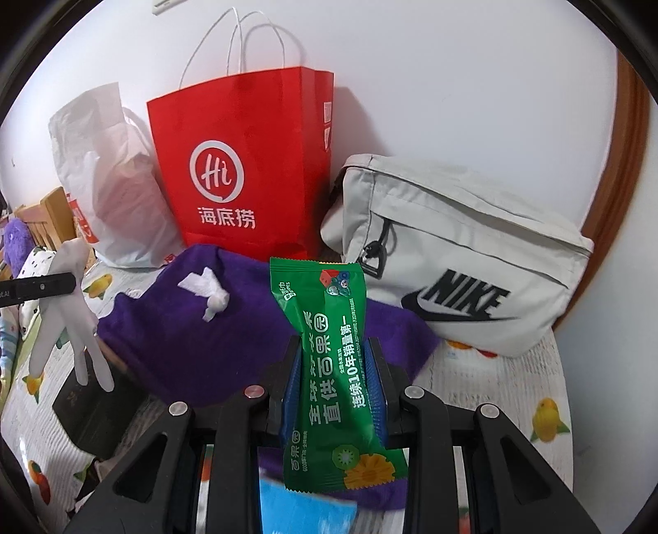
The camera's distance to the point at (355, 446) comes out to 85 millimetres.
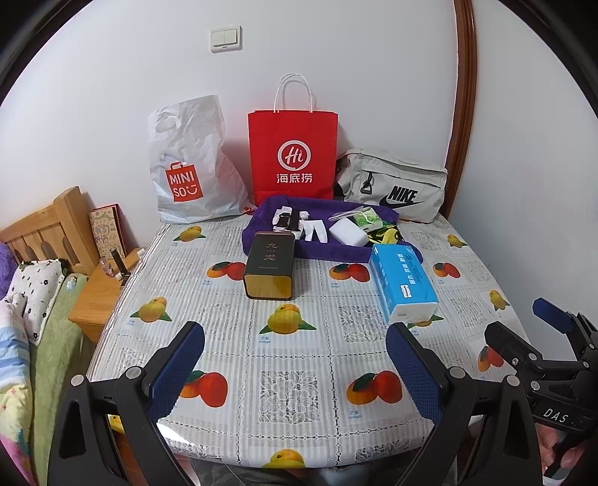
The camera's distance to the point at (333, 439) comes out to 218 millimetres.
